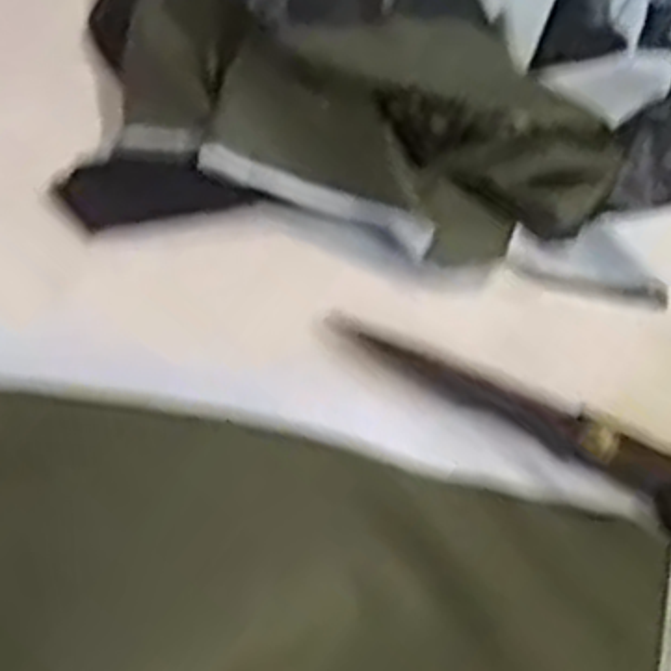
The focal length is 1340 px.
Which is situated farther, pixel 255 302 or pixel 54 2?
pixel 54 2

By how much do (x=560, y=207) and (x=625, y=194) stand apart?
5.4cm

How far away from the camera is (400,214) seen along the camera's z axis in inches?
27.38

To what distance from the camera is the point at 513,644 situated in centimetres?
61.5

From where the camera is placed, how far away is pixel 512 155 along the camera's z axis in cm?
69.0

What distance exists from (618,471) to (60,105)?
375 millimetres

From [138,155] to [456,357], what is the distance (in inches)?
8.18

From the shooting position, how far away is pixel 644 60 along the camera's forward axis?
736mm

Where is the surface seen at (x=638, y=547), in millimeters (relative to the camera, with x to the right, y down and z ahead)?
(136, 94, 608)

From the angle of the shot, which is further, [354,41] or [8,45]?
[8,45]

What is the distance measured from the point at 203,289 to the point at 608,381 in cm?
21.1

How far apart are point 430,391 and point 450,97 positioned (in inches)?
6.03

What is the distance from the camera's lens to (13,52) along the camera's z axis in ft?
2.582

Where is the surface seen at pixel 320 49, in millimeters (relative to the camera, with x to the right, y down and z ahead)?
(-8, -152, 698)

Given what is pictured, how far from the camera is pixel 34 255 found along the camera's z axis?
0.710 meters

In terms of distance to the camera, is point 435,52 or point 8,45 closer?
point 435,52

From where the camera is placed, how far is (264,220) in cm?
71.1

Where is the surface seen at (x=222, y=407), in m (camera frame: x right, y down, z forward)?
(-0.055, 0.034, 0.657)

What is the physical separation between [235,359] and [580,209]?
7.77 inches

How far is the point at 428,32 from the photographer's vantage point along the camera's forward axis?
687mm

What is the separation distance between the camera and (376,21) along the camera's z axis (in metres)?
0.695
